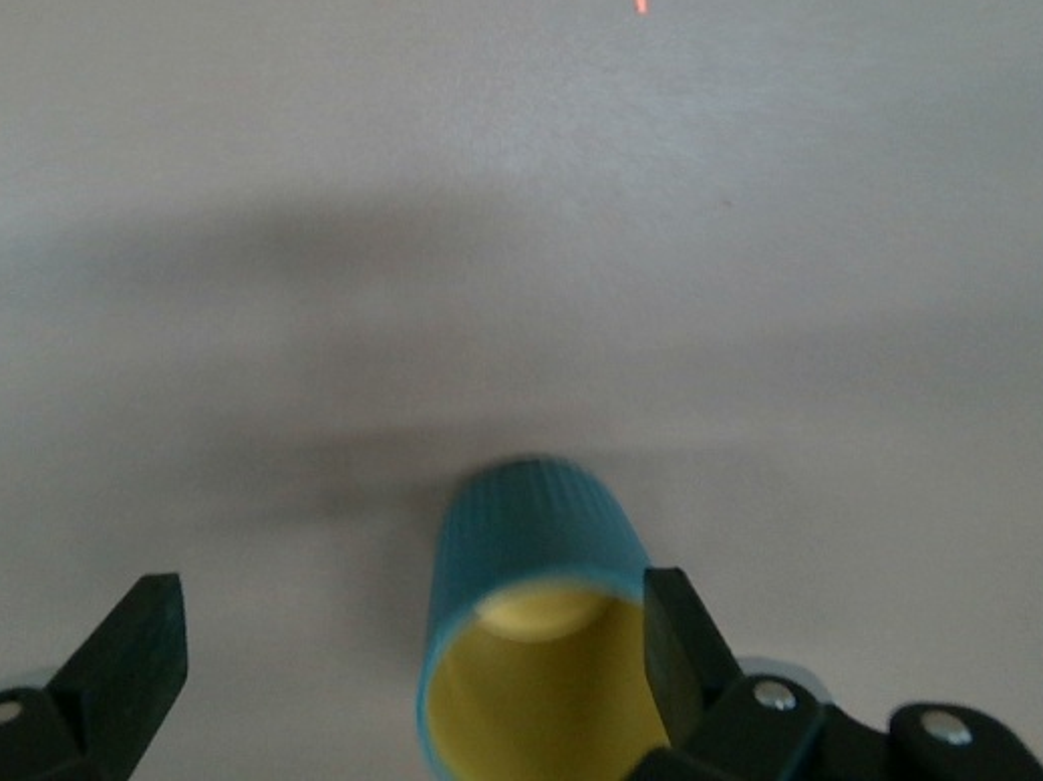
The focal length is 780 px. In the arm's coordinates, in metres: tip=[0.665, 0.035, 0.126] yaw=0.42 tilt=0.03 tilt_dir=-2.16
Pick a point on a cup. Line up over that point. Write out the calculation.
Cup: pixel (534, 691)
Spot straight below the gripper: (442, 414)
Offset right in the image ~ 0.033 m
Offset up in the image ~ -0.096 m
Image right, in the arm's axes = (cos(yaw), sin(yaw)) = (cos(0.42), sin(0.42)) = (0.913, 0.408)
Image up, in the arm's axes = (-sin(yaw), cos(yaw)) = (-0.408, 0.913)
Move = offset right * image right + offset up * image up = 0.033 * (0.913, 0.408) + (-0.096) * (-0.408, 0.913) = (0.069, -0.074) m
Target = tip + move = (0.665, 0.035) + (0.069, -0.074) = (0.734, -0.039) m
Distance to move = sqrt(0.069**2 + (-0.074)**2) = 0.101 m
Already lined up (within 0.02 m)? 0.101 >= 0.02, so no
